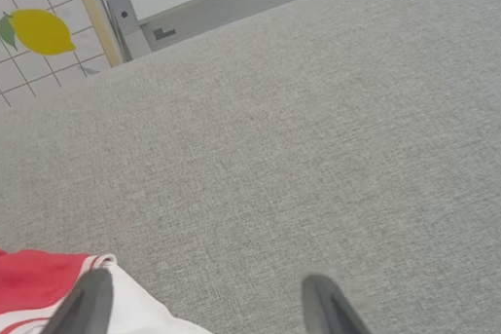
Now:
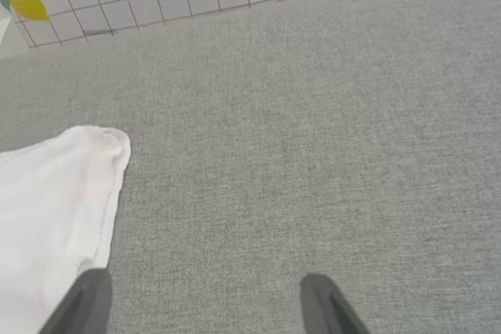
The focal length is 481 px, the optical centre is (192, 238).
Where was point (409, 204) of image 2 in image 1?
[136, 229]
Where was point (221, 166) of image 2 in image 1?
out of view
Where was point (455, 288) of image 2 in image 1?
[168, 287]
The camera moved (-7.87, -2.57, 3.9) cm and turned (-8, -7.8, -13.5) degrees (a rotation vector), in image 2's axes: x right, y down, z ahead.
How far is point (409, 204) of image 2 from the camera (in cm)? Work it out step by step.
Match in image 1: (136, 229)
Lens distortion: small
Without the rotation = (136, 229) rotated by (8, 7.8, 13.5) degrees = (213, 157)
Shift in x = 213 - 409 = -196 px
Pixels from centre = 213 - 192 = 21 px
Depth = (focal length × move right - pixels from centre × move ahead) / shift = (481 × (-7.87) - 21 × 3.9) / (-196) = (-3785.47 - 81.9) / (-196) = -3867.37 / (-196) = 19.7 cm
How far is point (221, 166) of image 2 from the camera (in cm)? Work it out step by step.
Match in image 1: out of view, so can't triangulate
Depth by eye ≈ 23.0 cm
